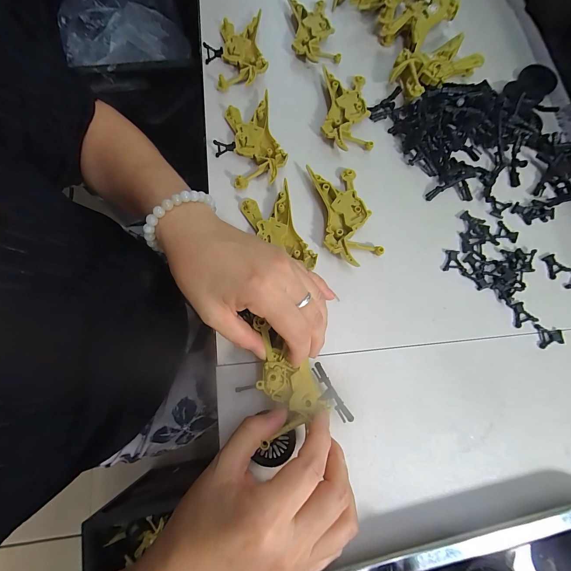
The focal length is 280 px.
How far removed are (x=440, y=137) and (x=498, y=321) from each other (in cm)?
18.5

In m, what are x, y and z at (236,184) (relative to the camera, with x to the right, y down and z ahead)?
(-0.048, -0.098, 0.271)

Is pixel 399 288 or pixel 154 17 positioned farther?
pixel 154 17

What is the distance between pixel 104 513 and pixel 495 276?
85.2 cm

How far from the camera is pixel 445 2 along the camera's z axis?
0.320 m

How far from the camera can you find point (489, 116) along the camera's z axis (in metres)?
0.284

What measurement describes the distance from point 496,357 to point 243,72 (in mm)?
371

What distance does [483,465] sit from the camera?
0.758 ft

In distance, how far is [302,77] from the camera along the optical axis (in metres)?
0.324

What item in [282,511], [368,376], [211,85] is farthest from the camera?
[211,85]

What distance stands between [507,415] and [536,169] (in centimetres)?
24.2

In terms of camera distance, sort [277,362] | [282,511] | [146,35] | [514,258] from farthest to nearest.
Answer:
[146,35], [514,258], [277,362], [282,511]

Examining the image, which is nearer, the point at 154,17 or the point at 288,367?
the point at 288,367

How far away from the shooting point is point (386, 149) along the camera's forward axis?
300mm

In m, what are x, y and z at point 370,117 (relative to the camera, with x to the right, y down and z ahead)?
(0.088, -0.177, 0.303)

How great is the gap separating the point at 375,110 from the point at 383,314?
0.711 ft

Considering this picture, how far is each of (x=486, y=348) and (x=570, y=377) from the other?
0.229 feet

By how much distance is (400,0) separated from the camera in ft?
1.081

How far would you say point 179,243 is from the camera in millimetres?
174

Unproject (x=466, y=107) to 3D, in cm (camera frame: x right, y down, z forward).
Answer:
(17.5, -17.3, 28.6)

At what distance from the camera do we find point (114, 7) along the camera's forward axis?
663 mm

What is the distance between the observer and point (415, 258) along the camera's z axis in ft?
0.897

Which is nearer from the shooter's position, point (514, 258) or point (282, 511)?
point (282, 511)
